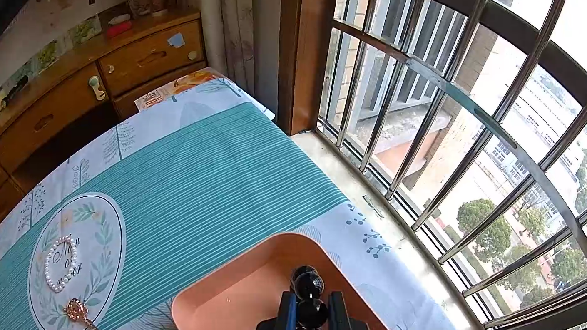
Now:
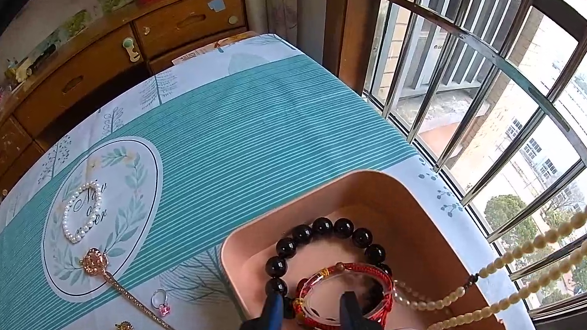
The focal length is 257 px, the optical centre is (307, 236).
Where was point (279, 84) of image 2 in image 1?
[223, 138]
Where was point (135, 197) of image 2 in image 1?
[105, 253]
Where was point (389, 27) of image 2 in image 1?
[341, 54]
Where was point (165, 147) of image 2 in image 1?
[127, 206]
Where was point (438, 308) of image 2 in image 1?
out of view
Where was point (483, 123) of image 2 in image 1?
[445, 135]
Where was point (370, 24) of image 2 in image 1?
[322, 54]
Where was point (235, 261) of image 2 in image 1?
[183, 315]
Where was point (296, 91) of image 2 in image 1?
[238, 145]
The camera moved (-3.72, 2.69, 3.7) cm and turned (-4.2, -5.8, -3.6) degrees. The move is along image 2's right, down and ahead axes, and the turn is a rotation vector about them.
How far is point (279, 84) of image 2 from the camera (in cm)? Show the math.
Match in image 1: (223, 138)
Lens distortion: too large to triangulate
Depth by eye ≈ 27.5 cm
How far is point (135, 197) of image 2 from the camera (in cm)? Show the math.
Match in image 1: (105, 253)
Lens distortion: too large to triangulate
Depth by eye ≈ 21.2 cm
